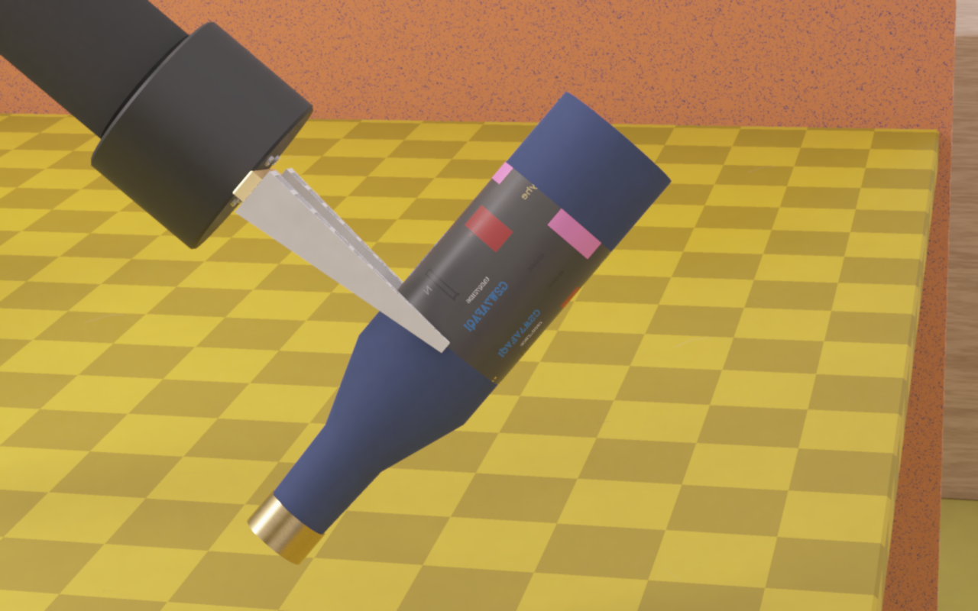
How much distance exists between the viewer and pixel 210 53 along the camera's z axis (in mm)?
883

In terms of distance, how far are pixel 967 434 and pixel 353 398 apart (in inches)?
77.04

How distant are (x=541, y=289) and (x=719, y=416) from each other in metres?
0.309

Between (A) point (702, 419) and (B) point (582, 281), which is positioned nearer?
(B) point (582, 281)

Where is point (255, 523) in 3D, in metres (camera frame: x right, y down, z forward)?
(-0.100, 0.094, 0.916)

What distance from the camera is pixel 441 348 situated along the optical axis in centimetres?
88.5

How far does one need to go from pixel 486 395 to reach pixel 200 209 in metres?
0.145

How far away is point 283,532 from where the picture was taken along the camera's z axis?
911 mm

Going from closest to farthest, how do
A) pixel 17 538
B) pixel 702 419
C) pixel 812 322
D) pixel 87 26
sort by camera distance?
1. pixel 87 26
2. pixel 17 538
3. pixel 702 419
4. pixel 812 322

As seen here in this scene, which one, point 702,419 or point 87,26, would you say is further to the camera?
point 702,419

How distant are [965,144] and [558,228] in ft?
5.969

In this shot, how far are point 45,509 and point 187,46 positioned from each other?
1.058 ft

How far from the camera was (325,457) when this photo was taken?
0.911 meters

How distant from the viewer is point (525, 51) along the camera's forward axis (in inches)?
70.24

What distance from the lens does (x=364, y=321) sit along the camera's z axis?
4.425ft

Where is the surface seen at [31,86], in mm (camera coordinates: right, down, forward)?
(-408, -195, 1900)

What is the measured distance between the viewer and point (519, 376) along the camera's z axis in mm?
1247

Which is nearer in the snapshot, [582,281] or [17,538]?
[582,281]

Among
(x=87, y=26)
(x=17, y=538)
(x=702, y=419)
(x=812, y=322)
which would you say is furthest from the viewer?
(x=812, y=322)

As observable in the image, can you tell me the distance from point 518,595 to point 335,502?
0.118m

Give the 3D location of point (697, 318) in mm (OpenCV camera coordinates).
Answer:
(130, 8, 1328)

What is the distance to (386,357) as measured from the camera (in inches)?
35.28

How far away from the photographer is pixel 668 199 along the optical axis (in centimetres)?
157.3
